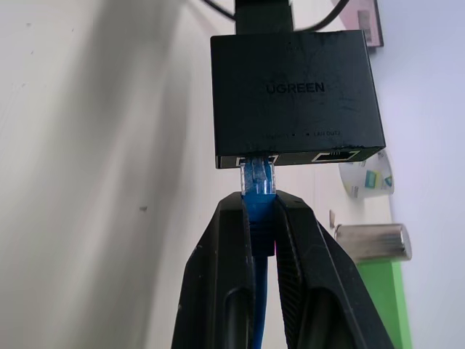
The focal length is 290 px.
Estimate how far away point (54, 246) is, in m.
0.112
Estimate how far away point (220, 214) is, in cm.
8.1
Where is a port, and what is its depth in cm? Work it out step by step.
Location: (333, 156)
Edges: (314, 157), (354, 156)
Size in pixels = sqrt((354 - 314)^2 + (157 - 156)^2) = 40 px
Actual size: about 1.4 cm
Distance = focal length * actual size / size in pixels = 290 * 1.4 / 40 = 10.2 cm
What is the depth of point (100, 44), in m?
0.150
